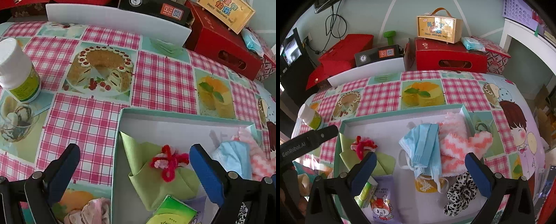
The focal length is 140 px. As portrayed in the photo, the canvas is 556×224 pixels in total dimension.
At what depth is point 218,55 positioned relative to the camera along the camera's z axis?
0.390 metres

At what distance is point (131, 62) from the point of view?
0.841ft

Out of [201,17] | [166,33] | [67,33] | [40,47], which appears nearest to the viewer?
[40,47]

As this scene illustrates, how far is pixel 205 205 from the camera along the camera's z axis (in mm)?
179

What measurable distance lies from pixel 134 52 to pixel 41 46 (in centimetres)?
19.6

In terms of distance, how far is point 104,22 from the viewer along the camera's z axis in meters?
0.303

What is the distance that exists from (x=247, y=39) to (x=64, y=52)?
0.604 m

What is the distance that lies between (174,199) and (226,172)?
0.346 feet

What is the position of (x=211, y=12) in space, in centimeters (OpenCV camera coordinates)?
(27.8, -36.5, 38.7)

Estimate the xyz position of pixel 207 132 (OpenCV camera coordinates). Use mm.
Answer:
(123, 37, 233)

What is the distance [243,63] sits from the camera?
40.3 centimetres

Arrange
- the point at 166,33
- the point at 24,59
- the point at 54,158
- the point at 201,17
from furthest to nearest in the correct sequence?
the point at 201,17 > the point at 166,33 > the point at 54,158 > the point at 24,59

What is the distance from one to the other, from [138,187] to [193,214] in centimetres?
8.0

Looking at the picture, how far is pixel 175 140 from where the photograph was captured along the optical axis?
21.4 cm

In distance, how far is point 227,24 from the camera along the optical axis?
0.375 meters

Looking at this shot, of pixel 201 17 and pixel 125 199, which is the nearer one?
pixel 125 199

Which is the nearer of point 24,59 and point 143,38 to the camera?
point 24,59

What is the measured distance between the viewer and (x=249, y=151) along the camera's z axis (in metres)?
0.186

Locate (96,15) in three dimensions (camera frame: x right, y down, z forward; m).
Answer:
(-0.101, -0.239, 0.288)

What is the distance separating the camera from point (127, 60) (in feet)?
0.838

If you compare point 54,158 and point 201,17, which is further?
point 201,17

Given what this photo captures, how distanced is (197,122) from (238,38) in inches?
17.33

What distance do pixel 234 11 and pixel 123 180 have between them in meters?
0.586
